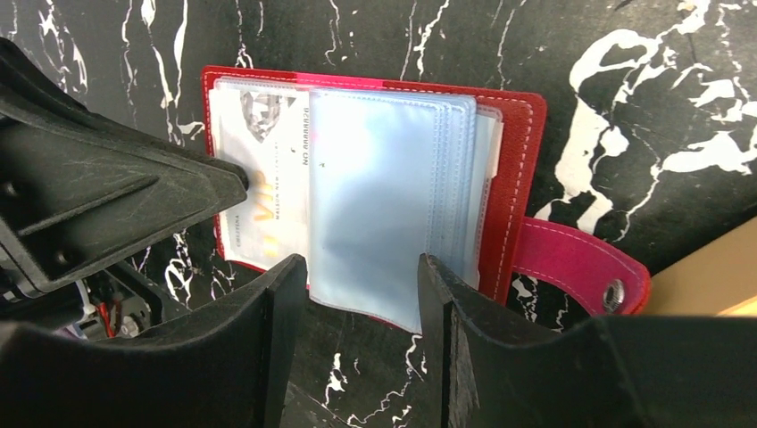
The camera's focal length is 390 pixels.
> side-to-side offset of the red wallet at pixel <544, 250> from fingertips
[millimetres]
64 millimetres right
